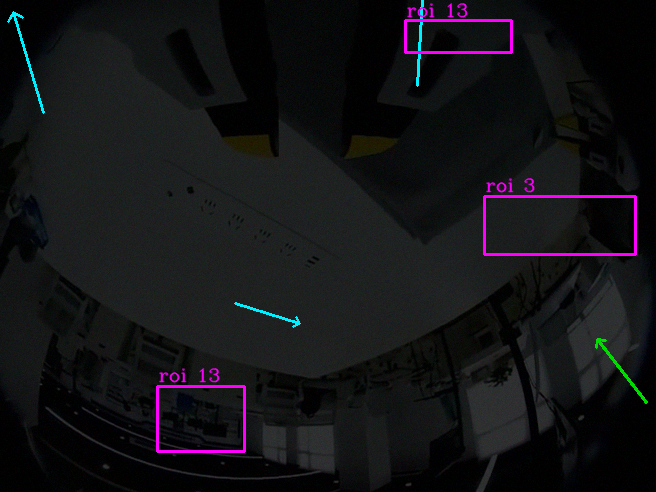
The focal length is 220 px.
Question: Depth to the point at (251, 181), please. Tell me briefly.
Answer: Close to 23.5 centimetres.

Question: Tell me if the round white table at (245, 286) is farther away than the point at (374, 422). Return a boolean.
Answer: false

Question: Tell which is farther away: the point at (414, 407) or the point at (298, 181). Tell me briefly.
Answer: My answer is the point at (414, 407).

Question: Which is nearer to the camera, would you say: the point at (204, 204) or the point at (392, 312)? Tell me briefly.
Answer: That's the point at (204, 204).

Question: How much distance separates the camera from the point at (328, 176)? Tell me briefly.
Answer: Looks like 23.6 centimetres.

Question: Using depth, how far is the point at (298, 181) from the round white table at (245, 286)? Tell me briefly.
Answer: Somewhere around 22.0 centimetres.

